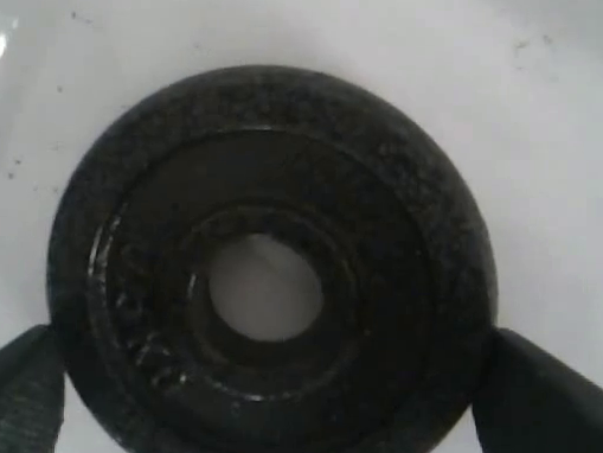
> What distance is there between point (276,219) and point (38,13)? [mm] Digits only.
68
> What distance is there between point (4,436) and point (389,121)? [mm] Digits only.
82
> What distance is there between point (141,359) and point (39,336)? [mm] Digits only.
19
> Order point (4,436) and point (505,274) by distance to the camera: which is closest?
point (4,436)
